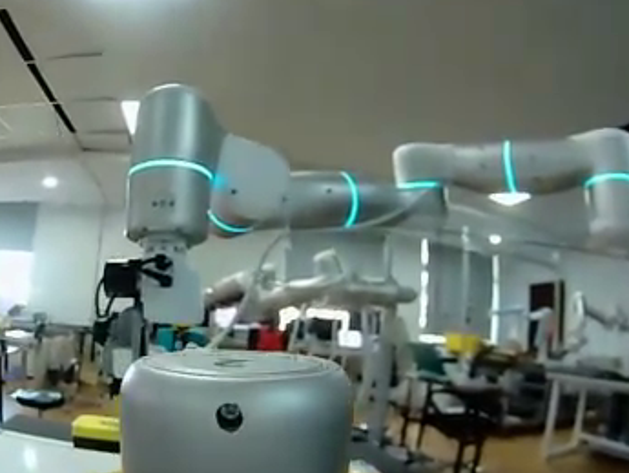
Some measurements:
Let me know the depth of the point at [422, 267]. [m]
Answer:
Looks like 4.98 m.
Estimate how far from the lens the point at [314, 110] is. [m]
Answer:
I'd estimate 3.02 m.
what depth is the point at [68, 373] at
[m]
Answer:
Estimated at 2.66 m.
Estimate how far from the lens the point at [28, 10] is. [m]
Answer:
It's about 1.50 m away.
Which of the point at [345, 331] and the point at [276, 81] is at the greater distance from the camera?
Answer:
The point at [345, 331] lies farther out.
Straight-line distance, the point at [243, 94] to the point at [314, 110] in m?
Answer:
Looks like 0.58 m.
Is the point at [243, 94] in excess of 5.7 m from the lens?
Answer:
No.
